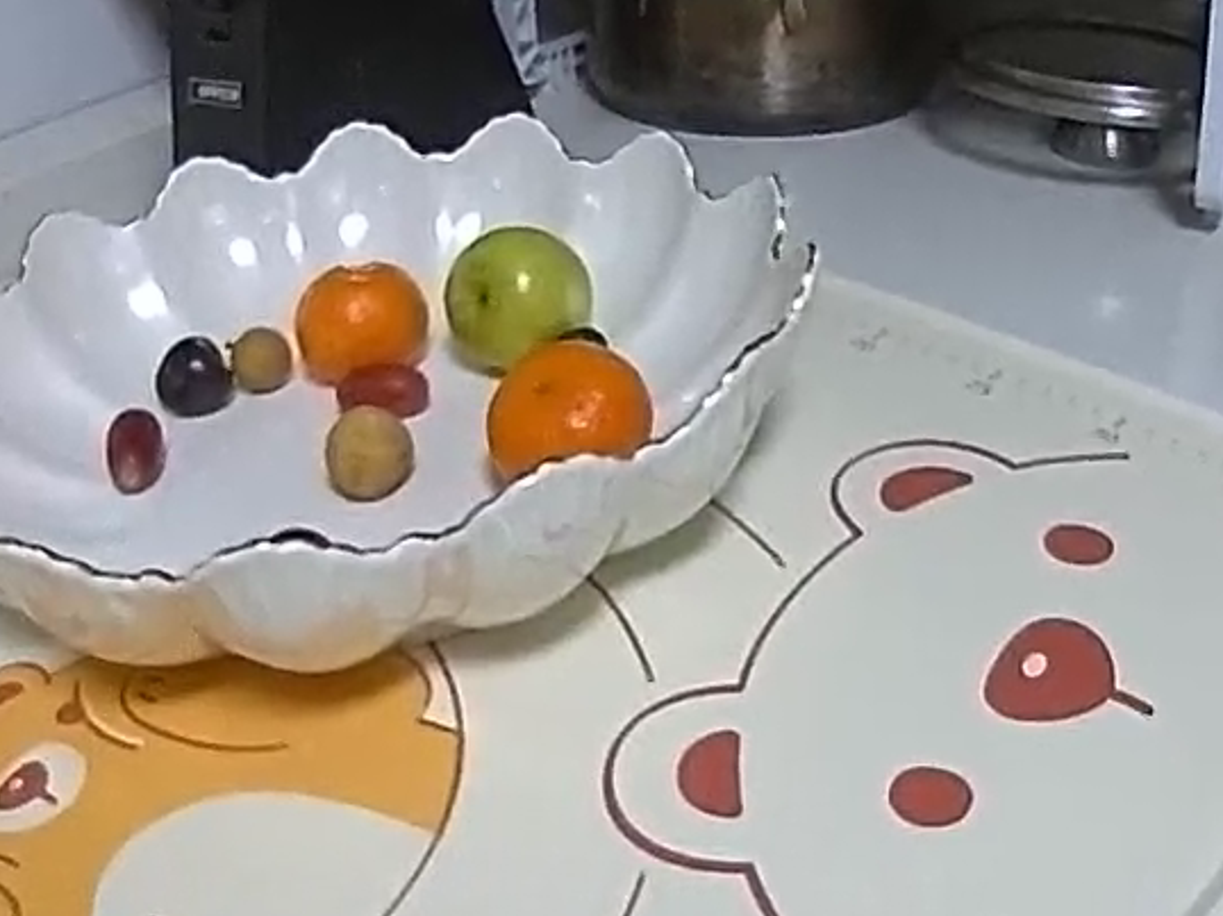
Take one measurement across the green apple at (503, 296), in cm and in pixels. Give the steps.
True size ≈ 4.9 cm
Edges: (448, 326), (581, 255)
Size in pixels = √((581 - 448)² + (326 - 255)²) = 151 px
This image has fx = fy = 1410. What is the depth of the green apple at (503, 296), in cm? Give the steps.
Depth = focal length · true size / size in pixels = 1410 · 4.9 / 151 = 45.8 cm
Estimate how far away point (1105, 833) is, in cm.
30.4
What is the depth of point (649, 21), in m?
0.675
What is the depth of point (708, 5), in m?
0.652
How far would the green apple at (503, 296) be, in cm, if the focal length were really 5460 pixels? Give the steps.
Depth = focal length · true size / size in pixels = 5460 · 4.9 / 151 = 177.2 cm
